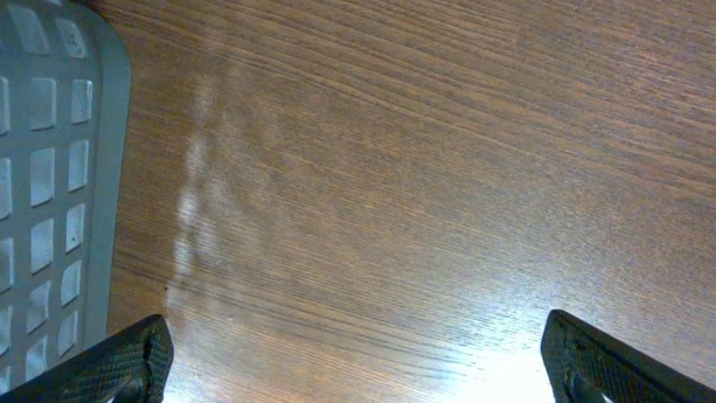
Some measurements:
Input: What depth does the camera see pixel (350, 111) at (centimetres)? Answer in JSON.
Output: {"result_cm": 22.4}
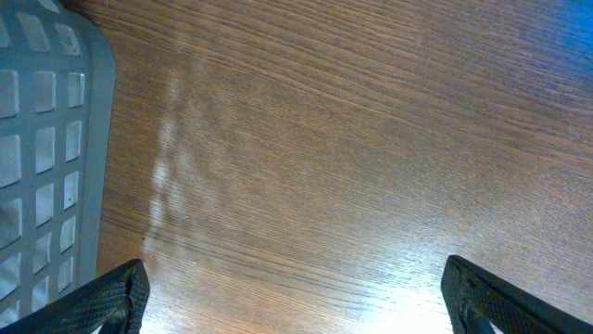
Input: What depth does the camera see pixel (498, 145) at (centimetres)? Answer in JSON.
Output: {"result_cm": 21.5}
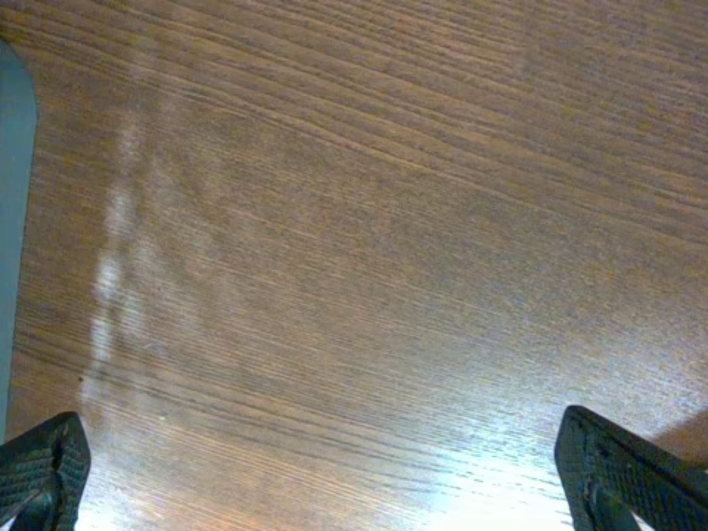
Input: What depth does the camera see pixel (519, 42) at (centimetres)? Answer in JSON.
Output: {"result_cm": 20.6}
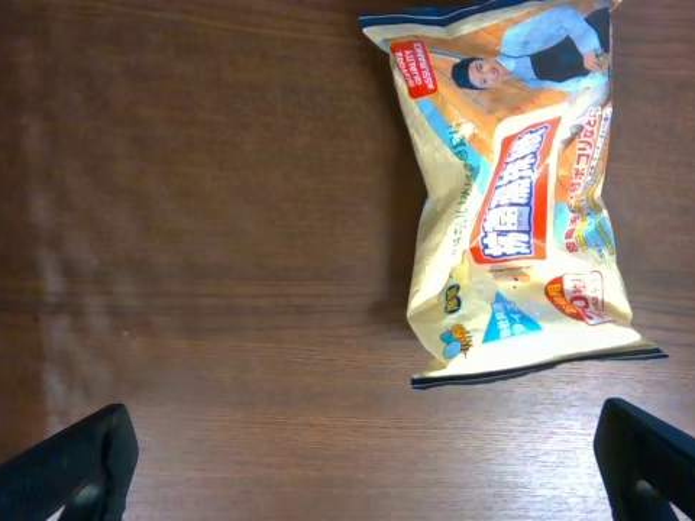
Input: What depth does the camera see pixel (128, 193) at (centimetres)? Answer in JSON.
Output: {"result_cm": 27.3}
